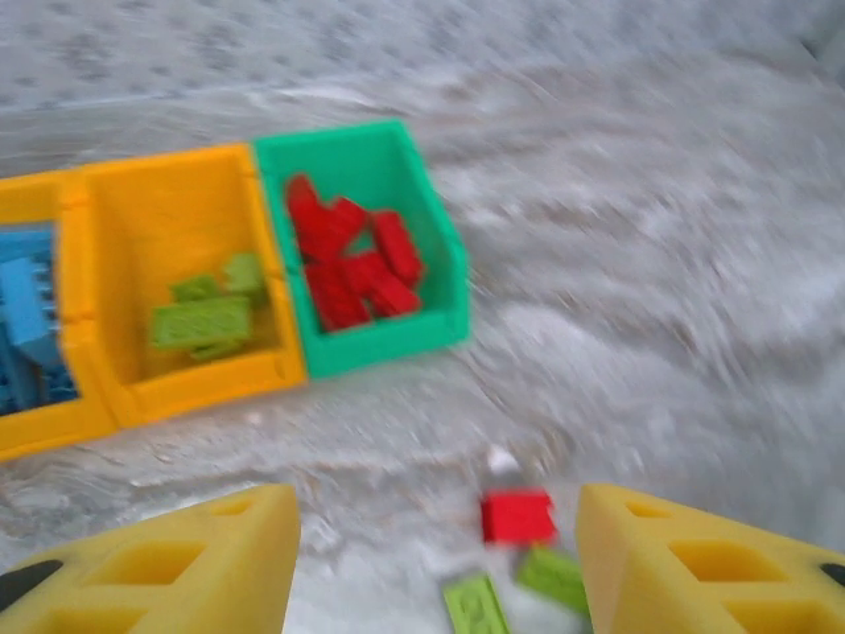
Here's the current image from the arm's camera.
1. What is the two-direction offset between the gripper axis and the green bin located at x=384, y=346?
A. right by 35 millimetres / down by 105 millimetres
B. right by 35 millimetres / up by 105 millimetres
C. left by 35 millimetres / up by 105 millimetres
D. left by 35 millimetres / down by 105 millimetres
D.
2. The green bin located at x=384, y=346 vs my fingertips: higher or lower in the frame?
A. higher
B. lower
A.
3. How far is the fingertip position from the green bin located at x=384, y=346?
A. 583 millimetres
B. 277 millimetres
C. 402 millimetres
B.
